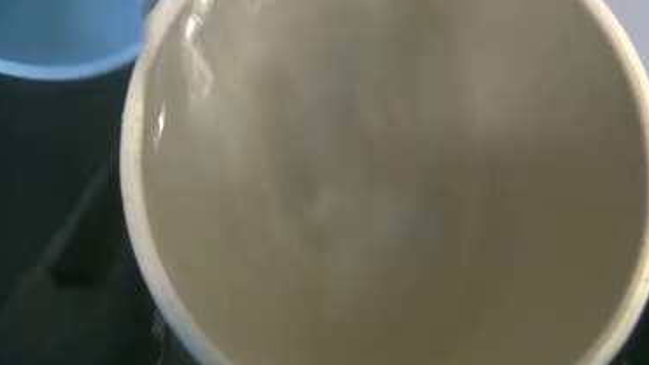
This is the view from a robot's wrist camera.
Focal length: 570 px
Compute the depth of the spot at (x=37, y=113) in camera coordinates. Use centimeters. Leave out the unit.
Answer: 22.0
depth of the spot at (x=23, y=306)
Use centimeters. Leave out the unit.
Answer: 7.5
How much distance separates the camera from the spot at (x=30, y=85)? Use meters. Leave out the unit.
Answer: 0.215
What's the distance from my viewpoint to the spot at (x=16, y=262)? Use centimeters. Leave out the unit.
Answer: 23.0
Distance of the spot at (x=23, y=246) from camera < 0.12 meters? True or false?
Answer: false
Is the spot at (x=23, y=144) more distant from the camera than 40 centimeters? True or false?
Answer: false
